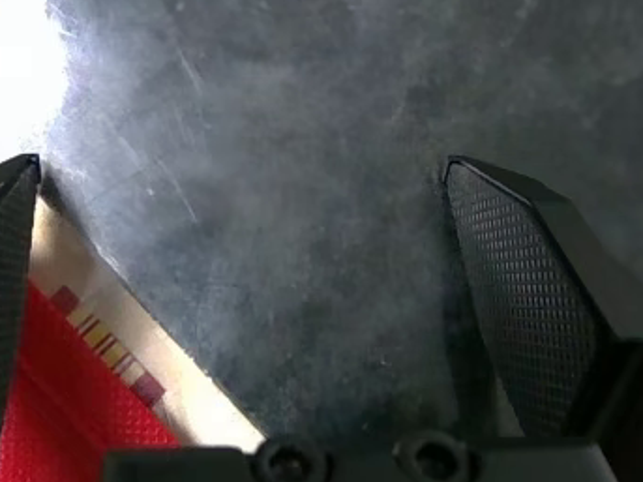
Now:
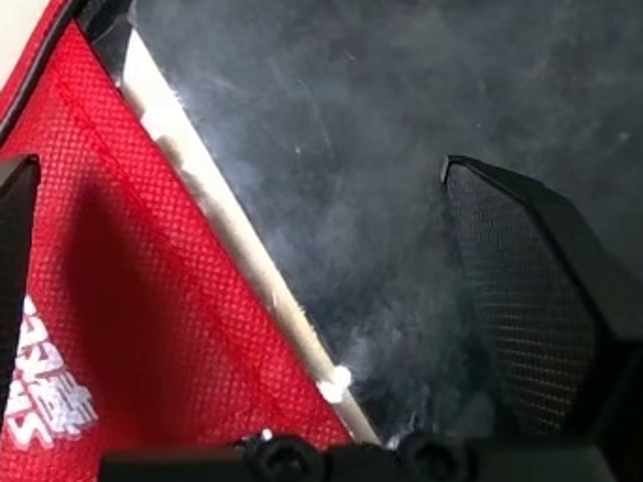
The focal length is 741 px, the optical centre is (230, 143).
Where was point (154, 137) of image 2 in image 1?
hidden
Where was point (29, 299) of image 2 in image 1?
out of view
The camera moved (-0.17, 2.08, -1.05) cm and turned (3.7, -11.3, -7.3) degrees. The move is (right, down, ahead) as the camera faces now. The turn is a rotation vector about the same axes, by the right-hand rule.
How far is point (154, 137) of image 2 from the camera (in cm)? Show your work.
Same point in image 1: hidden, so can't triangulate
Depth ~ 13.4 cm
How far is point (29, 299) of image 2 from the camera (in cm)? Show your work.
Same point in image 1: out of view, so can't triangulate
Depth ~ 12.4 cm
